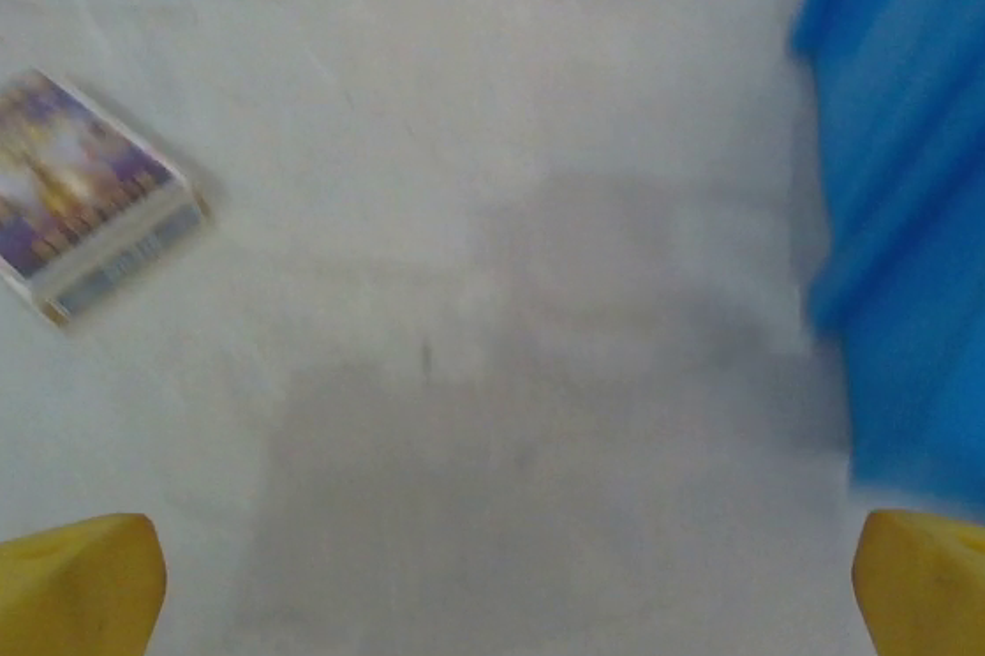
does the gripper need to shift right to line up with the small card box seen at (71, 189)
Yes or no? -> no
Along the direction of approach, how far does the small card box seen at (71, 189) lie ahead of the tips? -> Looks like 14.3 centimetres.
